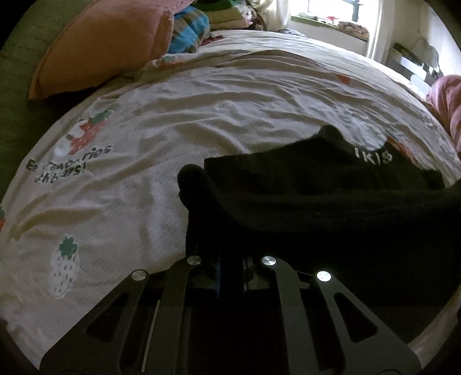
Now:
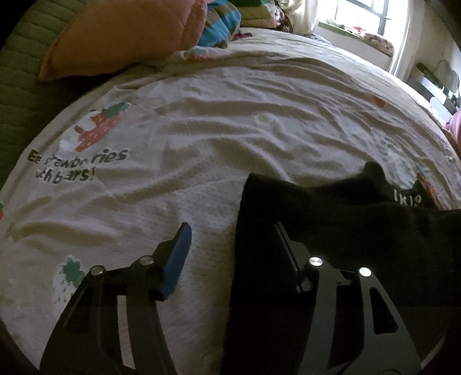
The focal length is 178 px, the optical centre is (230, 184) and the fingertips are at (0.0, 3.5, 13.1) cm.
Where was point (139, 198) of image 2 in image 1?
[121, 177]
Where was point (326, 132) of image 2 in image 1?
[282, 109]
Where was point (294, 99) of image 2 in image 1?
[252, 86]
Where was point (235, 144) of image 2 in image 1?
[194, 126]
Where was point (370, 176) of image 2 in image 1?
[325, 136]
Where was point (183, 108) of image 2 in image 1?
[155, 107]
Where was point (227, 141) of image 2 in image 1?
[188, 125]
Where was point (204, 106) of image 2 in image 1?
[172, 103]
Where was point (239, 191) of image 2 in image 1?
[200, 161]
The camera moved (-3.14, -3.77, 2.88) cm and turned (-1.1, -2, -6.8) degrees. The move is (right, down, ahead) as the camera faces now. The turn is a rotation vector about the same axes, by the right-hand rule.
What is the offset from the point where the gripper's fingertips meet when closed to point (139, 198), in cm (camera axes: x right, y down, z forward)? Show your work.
In image 1: (121, 177)
Lens distortion: too large to triangulate
Estimated depth ≈ 15.0 cm
Right of the camera ≈ -8.5 cm
Down from the camera ≈ 1.3 cm
From the fingertips = (right, down, depth) − fingertips = (-8.5, 1.3, 15.0) − (0.0, 3.5, 13.1) = (-8.5, -2.2, 1.9) cm
Would the fingertips close on that exact spot? no
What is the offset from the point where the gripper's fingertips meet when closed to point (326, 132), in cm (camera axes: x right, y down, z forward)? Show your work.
In image 1: (282, 109)
Lens distortion: too large to triangulate
Estimated depth ≈ 21.1 cm
Right of the camera ≈ 13.2 cm
Down from the camera ≈ -7.0 cm
From the fingertips = (right, down, depth) − fingertips = (13.2, -7.0, 21.1) − (0.0, 3.5, 13.1) = (13.2, -10.5, 8.0) cm
Would the fingertips close on that exact spot? no
